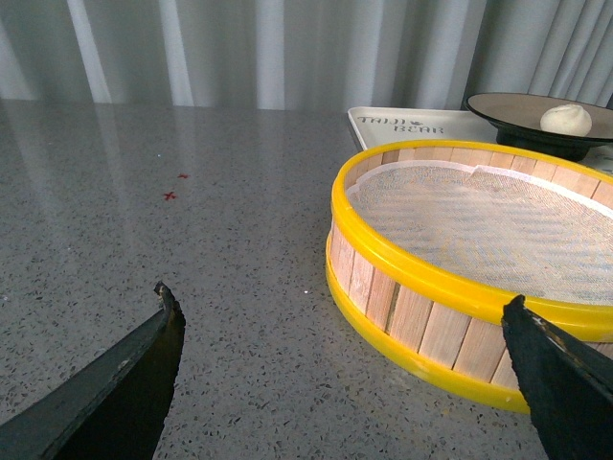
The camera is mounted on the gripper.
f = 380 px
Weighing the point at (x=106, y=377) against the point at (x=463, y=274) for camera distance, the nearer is the point at (x=106, y=377).
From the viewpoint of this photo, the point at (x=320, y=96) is 68.4 cm away.
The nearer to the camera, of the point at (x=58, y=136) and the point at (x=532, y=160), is the point at (x=532, y=160).
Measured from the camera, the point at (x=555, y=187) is 31.6 cm away.
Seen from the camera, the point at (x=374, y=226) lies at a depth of 28.0 cm.
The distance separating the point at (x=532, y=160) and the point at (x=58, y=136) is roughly 55.9 cm.
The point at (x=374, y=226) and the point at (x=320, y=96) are 47.2 cm apart.
